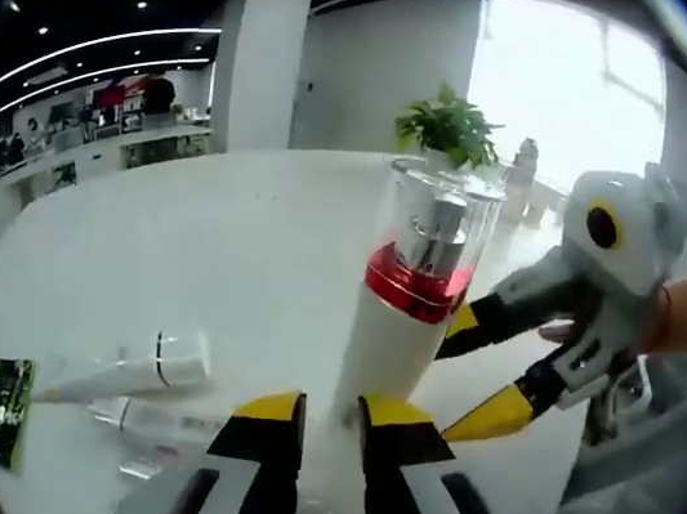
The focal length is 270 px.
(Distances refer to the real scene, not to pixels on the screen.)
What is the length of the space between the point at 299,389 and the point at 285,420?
106 millimetres

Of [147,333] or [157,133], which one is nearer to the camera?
[147,333]

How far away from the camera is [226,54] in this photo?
1.925m

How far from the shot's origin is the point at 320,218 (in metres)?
0.464

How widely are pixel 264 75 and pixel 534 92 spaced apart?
7.642 feet

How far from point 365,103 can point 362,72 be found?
1.204ft

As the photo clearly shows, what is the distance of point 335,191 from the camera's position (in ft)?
2.037

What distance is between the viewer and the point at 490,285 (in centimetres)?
36.3

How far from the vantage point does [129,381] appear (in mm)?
132

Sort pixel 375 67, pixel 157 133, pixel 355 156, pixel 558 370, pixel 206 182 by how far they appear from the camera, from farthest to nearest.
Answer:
pixel 375 67, pixel 157 133, pixel 355 156, pixel 206 182, pixel 558 370

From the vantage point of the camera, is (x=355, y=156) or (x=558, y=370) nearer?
(x=558, y=370)

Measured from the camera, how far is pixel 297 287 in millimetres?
289

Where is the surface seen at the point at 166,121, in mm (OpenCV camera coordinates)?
(-2056, -1634, 2430)

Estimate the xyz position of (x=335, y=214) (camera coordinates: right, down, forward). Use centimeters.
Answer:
(-1.4, -7.7, 48.8)

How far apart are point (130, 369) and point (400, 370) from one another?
17.7 cm

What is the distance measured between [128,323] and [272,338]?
5.79 inches

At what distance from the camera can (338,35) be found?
2384 mm

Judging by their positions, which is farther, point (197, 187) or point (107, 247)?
point (197, 187)

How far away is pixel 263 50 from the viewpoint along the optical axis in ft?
6.337

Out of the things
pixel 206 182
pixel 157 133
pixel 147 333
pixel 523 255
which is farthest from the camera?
pixel 157 133

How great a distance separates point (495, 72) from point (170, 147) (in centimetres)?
326.2

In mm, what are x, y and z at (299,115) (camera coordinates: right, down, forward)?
(-550, -1840, 3157)

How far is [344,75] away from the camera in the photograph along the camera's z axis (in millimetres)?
2508
